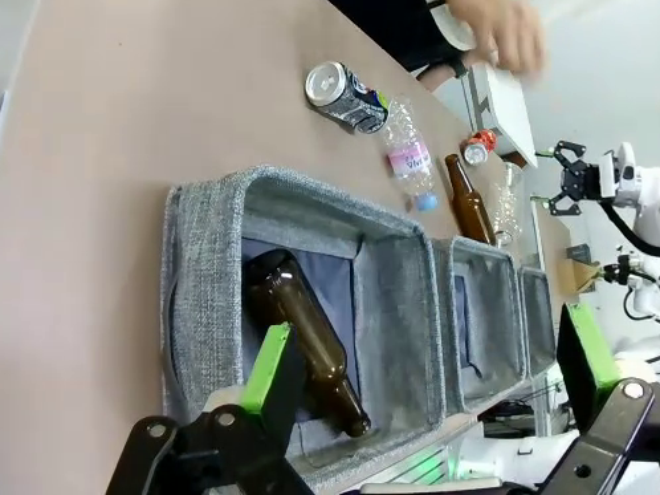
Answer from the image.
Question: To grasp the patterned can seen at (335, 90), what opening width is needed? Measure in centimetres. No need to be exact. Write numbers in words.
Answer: Five centimetres.

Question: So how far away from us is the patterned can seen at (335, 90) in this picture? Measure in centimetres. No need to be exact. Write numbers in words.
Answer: Fifty centimetres.

